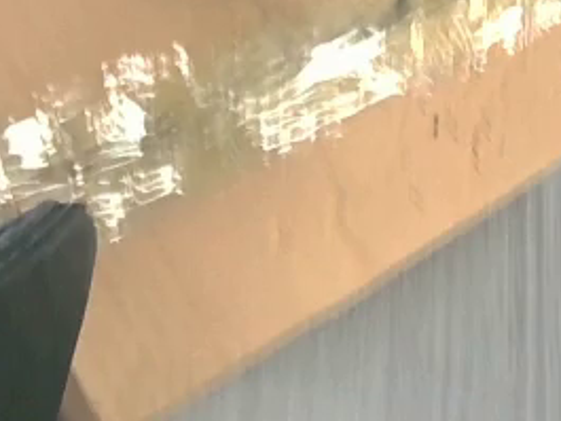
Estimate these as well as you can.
The depth at the spot at column 487, row 191 is thirty-one centimetres.
The camera is separated from the spot at column 519, row 269 by forty-two centimetres.
The Euclidean distance from the spot at column 399, row 206 to the spot at column 295, row 223 measures four centimetres.
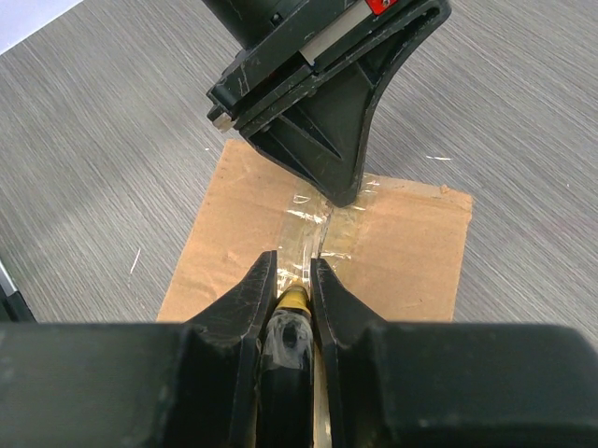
The depth at the spot at column 309, row 234 is twenty-two centimetres.
The camera is separated from the spot at column 397, row 168 by thirty-four centimetres.
The Euclidean distance from the spot at column 397, row 168 to the spot at column 512, row 290 measures fourteen centimetres.
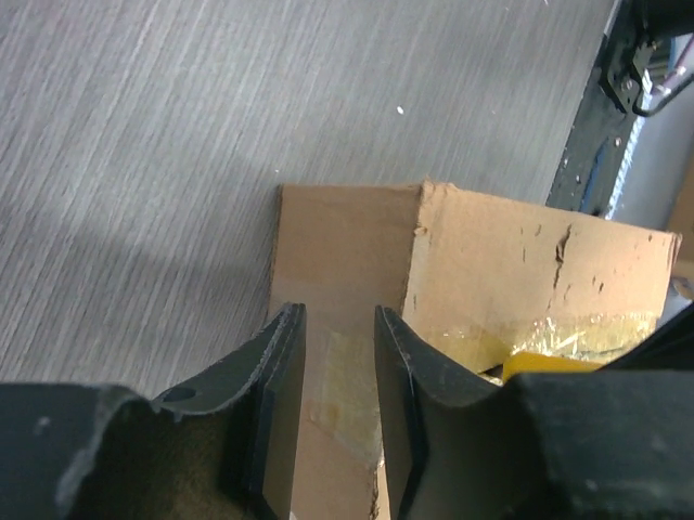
The depth at the spot at column 362, row 87 is twenty-five centimetres.
The camera is separated from the spot at column 120, row 195 by nineteen centimetres.
The Euclidean distance from the spot at column 296, row 327 to the spot at column 362, row 87 measures eighteen centimetres.
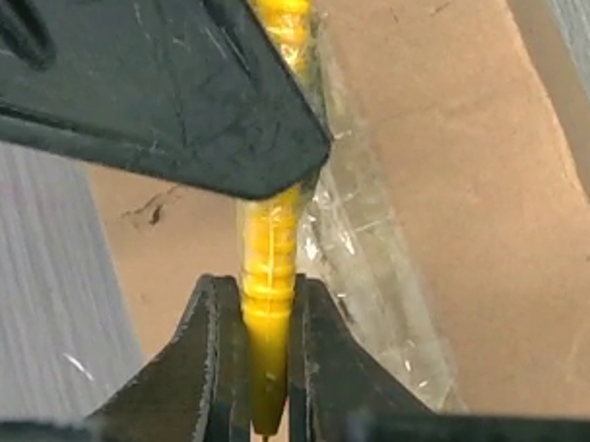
The depth at the spot at column 340, row 367 is ten centimetres.
The camera is separated from the spot at column 220, row 169 by ten centimetres.
The Euclidean distance from the spot at column 552, row 357 to the spot at column 220, row 169 measures fourteen centimetres.
